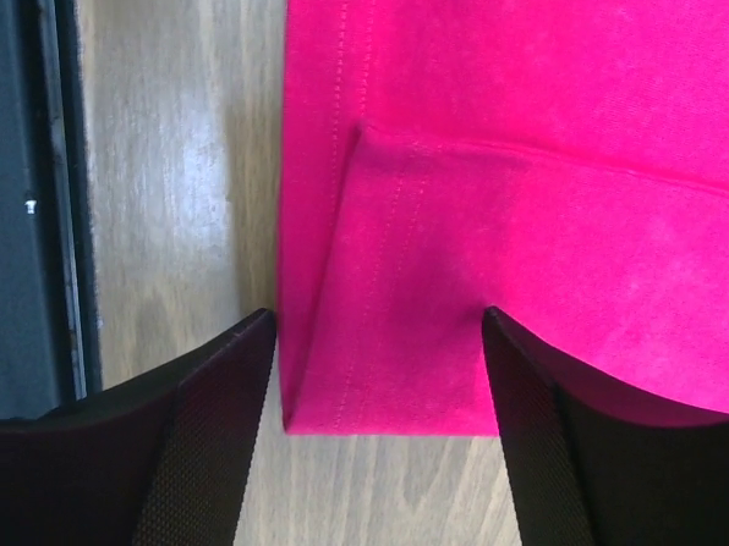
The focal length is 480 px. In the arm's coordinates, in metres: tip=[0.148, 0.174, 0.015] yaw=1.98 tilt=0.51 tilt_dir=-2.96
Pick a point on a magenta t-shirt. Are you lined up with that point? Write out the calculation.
Magenta t-shirt: at (526, 143)
Where the gripper would land: (374, 312)
Offset right in the image ~ 0.046 m
Offset up in the image ~ 0.052 m
Image right, in the arm's axes = (cos(yaw), sin(yaw)) = (cos(1.98), sin(1.98)) = (-0.398, 0.917)
Image up, in the arm's axes = (-sin(yaw), cos(yaw)) = (-0.917, -0.398)
Move = offset right * image right + offset up * image up = 0.046 * (-0.398, 0.917) + 0.052 * (-0.917, -0.398) = (-0.066, 0.021) m
Target = tip + move = (0.148, 0.174) + (-0.066, 0.021) = (0.082, 0.195) m
Length of the move = sqrt((-0.066)**2 + 0.021**2) = 0.069 m
Lined up (within 0.02 m)? 0.069 >= 0.02, so no
